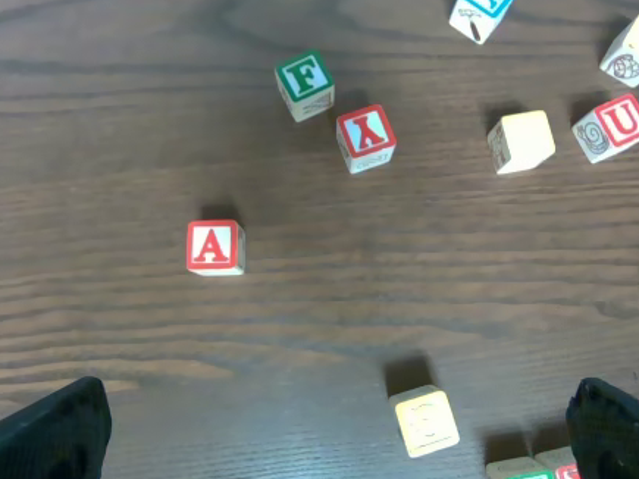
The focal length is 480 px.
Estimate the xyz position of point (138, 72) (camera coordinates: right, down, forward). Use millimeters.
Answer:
(-129, -120, 345)

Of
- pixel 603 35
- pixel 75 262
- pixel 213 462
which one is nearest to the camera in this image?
pixel 213 462

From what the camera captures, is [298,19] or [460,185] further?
[298,19]

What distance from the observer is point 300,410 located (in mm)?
301

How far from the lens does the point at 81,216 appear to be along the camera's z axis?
1.072ft

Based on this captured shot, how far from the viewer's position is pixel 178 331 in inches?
12.26

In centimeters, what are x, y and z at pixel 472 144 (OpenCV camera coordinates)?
(10.7, -6.6, 32.9)

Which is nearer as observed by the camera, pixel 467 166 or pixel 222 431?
pixel 222 431

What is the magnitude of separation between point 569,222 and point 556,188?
0.082 ft

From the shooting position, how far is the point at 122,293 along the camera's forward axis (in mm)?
317

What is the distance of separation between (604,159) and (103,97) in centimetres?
35.6

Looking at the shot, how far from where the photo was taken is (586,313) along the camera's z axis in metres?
0.307

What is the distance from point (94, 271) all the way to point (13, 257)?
5.6 cm

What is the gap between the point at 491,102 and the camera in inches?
13.17

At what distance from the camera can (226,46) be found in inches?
13.66

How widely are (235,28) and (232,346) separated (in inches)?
8.92

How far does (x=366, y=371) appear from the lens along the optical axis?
30.4cm

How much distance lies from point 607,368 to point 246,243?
0.250m

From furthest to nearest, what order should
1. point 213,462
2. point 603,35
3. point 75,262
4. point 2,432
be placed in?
point 603,35 → point 75,262 → point 213,462 → point 2,432

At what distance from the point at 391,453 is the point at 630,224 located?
222 millimetres

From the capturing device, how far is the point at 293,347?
12.12 inches

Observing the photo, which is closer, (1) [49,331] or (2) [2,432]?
(2) [2,432]

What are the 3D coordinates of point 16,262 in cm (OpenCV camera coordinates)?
(-20.1, 1.5, 32.2)
